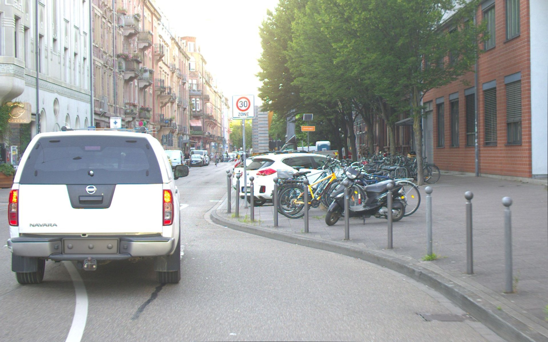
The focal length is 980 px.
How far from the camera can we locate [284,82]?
58.3 m

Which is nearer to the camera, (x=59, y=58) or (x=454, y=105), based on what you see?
(x=454, y=105)

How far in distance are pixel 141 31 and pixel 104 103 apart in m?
15.9

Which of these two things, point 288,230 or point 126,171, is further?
point 288,230

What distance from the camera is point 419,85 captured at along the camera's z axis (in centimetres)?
3549

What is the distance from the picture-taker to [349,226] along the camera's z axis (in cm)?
1828

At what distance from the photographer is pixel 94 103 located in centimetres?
6081

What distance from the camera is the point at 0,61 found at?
39.7 m

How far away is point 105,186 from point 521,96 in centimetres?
2762

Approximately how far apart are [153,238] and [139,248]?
0.65ft

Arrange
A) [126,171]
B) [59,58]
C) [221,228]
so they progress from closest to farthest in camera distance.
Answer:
[126,171] → [221,228] → [59,58]

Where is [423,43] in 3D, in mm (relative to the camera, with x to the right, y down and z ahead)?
(5346, -4354, 34570)

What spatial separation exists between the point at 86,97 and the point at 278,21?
12.9 meters

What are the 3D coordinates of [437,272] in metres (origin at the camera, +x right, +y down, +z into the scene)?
(1.98, 1.25, 11.74)

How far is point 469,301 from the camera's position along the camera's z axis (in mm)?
9826

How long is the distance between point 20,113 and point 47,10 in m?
8.96

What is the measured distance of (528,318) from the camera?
8.48m

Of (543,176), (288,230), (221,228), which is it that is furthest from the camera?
(543,176)

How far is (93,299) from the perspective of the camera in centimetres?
1030

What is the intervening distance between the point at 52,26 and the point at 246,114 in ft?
89.3

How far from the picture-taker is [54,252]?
9872mm

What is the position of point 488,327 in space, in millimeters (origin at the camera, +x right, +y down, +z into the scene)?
(1961, 1448, 8879)

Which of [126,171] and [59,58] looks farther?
[59,58]
